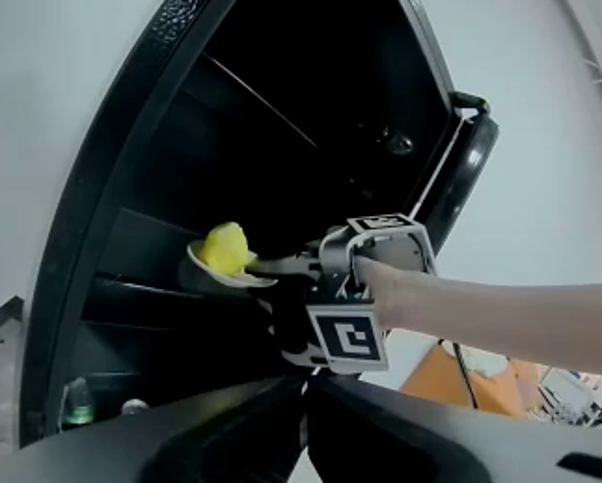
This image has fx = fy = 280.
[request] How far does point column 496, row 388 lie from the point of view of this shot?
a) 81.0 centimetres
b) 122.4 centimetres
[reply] b
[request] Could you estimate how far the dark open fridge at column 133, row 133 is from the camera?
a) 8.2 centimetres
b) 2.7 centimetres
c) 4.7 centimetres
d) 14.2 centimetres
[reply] d
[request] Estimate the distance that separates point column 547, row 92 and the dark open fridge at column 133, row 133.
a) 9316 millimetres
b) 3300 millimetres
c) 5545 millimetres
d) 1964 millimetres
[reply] d
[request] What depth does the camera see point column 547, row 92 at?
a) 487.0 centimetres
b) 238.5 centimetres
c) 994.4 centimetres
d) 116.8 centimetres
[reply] d
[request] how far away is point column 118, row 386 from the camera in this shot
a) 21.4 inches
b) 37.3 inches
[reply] a
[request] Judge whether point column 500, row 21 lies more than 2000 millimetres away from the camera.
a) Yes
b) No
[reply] b
